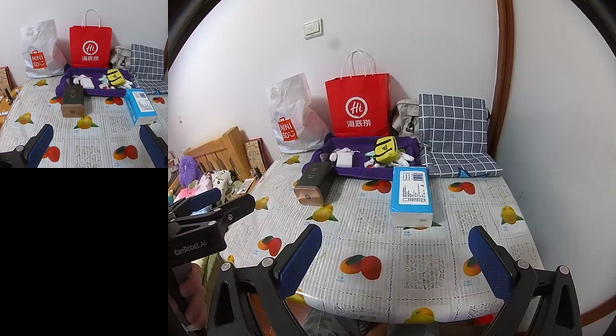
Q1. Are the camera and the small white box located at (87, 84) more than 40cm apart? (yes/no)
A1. yes

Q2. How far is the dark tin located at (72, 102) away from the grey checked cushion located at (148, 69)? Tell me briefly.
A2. 50.3cm or so.

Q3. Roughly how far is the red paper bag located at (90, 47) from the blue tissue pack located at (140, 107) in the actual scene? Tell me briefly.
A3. About 40.8cm, straight-line.

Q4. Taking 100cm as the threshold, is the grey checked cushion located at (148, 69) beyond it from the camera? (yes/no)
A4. no

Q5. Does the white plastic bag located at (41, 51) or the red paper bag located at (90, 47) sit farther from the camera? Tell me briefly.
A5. The red paper bag, I'd say.

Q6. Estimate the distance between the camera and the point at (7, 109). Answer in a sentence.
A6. It's 64.0cm away.

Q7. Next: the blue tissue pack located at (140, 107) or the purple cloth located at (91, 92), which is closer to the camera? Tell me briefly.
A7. The blue tissue pack, it seems.

